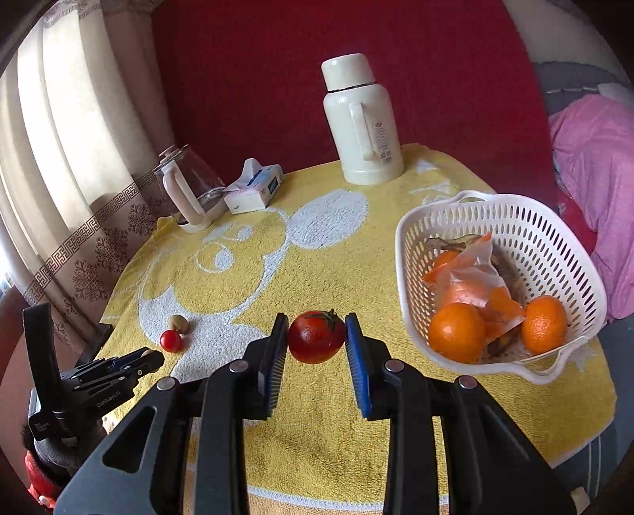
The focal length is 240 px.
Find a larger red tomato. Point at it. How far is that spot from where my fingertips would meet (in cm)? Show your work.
Where the fingertips would meet: pixel (316, 327), depth ≈ 12.9 cm
Larger red tomato: pixel (316, 337), depth ≈ 10.8 cm
Ahead = object depth - fingertip depth = 10.8 - 12.9 = -2.1 cm
Right of the fingertips ≈ 0.0 cm
Down from the fingertips ≈ -0.1 cm
Straight-line distance = √(ahead² + right² + down²) = √((-2.1)² + 0.0² + (-0.1)²) = 2.1 cm
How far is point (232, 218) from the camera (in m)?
0.500
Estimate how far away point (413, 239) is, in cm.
20.8
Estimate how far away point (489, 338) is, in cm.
11.8
